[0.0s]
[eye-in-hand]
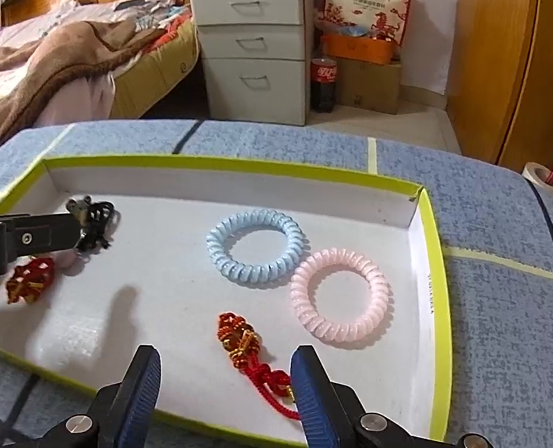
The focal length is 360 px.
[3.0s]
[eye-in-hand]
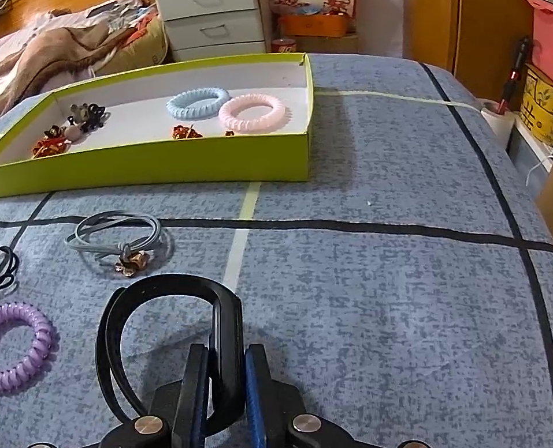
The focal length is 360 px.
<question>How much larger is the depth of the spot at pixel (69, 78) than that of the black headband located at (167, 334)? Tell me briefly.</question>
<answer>The spot at pixel (69, 78) is farther by 25.3 inches.</answer>
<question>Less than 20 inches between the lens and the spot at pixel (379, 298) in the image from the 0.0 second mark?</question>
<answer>yes</answer>
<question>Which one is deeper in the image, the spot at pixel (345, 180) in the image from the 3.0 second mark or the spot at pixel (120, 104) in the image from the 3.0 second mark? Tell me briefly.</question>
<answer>The spot at pixel (120, 104) in the image from the 3.0 second mark.</answer>
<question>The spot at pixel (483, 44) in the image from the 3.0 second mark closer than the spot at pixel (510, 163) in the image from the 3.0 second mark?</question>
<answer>no</answer>
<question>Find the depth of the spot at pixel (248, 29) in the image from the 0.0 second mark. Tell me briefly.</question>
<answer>43.0 inches or so.</answer>
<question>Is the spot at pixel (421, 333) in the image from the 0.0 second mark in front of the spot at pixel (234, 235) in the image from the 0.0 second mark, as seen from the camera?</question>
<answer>yes</answer>
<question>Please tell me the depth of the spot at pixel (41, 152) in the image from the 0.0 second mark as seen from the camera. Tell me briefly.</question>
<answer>Somewhere near 12.0 inches.</answer>
